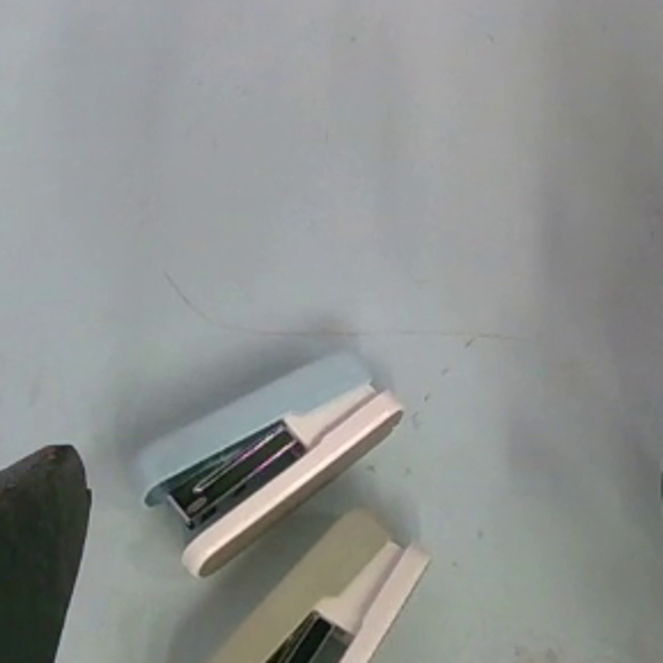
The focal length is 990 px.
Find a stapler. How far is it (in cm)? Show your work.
Location: (237, 466)
Edge pixels: (177, 512), (363, 365)
Apparent size = sqrt((363 - 177)**2 + (512 - 365)**2) = 237 px
True size ~ 9.2 cm
Distance = focal length * true size / apparent size = 990 * 9.2 / 237 = 38.4 cm
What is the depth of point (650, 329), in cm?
46.1
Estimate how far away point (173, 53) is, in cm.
49.1
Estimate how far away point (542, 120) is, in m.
0.509
